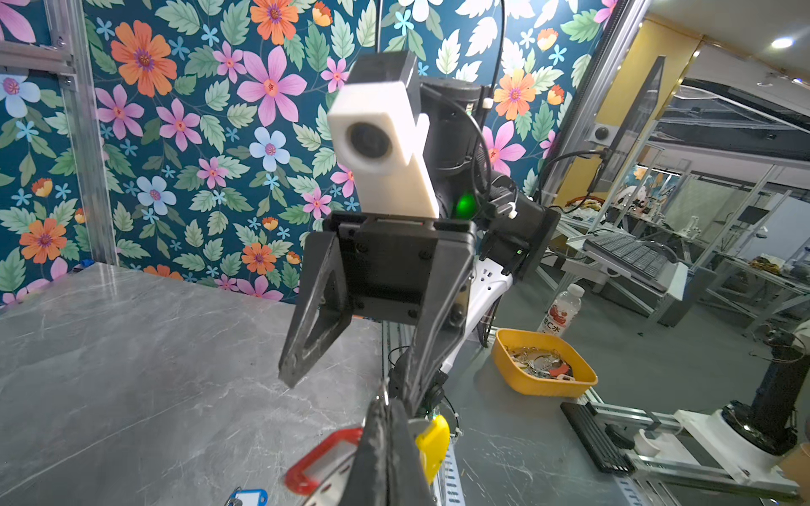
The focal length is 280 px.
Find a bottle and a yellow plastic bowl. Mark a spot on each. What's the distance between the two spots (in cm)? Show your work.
Bottle: pixel (566, 304), depth ≈ 83.5 cm
Yellow plastic bowl: pixel (510, 338), depth ≈ 78.0 cm
Difference across the image ≈ 20.6 cm
Depth difference = 83.5 − 78.0 = 5.5 cm
Straight-line distance = √(difference across the image² + depth difference²) = √(20.6² + 5.5²) = 21.3 cm
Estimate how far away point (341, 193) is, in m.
0.695
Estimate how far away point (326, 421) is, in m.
0.505
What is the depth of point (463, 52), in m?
0.573
